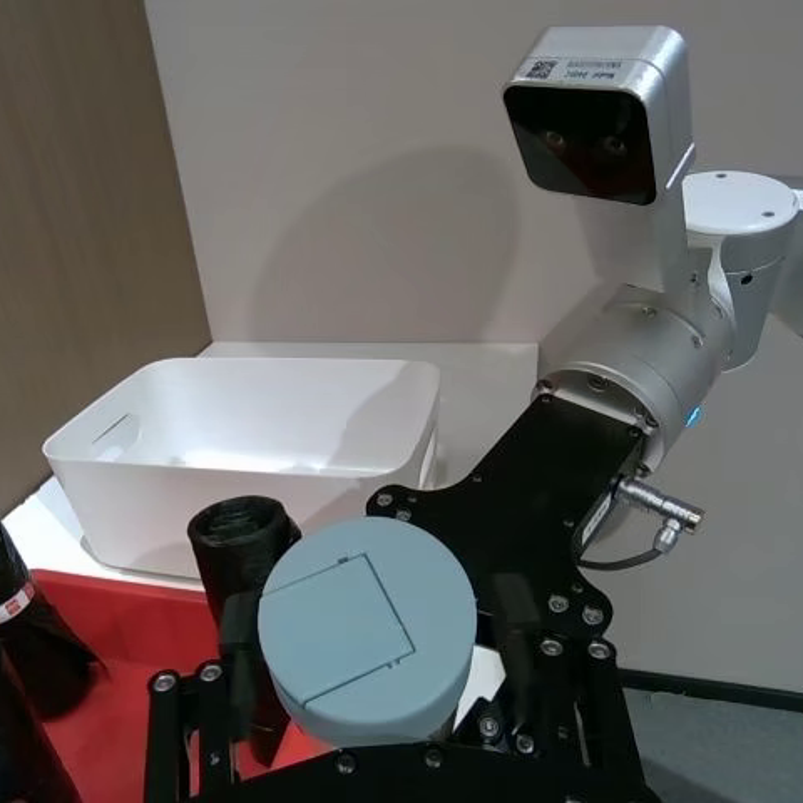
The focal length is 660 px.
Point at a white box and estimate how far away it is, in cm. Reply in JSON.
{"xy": [191, 434], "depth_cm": 68.0}
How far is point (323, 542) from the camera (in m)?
0.162
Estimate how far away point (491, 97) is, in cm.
78.7
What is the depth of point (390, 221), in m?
0.879
